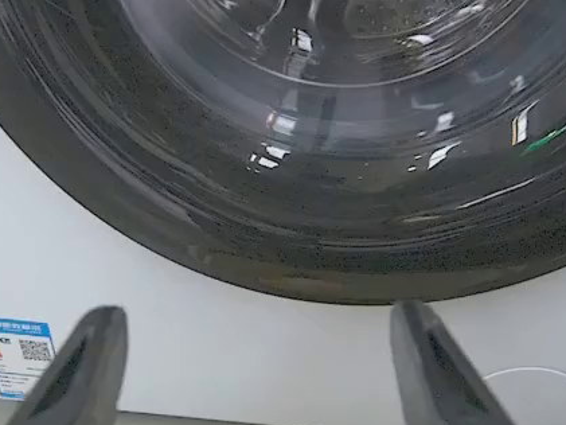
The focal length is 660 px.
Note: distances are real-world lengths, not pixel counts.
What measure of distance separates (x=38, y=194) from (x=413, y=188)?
26.5 centimetres

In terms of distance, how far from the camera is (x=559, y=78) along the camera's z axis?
394mm

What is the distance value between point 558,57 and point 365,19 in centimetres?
11.9

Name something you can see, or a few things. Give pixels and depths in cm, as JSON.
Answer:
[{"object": "blue sticker", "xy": [12, 351], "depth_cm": 57.0}, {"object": "small round hatch", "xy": [538, 405], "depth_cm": 55.3}, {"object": "big white front-loading washing machine", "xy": [229, 355], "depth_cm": 54.9}]

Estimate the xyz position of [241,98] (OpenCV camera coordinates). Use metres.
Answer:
(-0.030, -0.074, 0.447)

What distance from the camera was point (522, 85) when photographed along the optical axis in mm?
416

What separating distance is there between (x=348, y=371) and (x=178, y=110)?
267 millimetres

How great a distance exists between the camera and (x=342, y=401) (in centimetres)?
57.0

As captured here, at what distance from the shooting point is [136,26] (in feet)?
1.35

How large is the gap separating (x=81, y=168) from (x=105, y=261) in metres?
0.11

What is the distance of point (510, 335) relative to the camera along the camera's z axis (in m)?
0.51

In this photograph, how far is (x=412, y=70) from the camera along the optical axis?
43.0cm

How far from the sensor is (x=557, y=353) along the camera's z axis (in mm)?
517

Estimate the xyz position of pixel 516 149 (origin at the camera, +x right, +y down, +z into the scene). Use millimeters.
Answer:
(135, -36, 390)

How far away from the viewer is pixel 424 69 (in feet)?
1.40
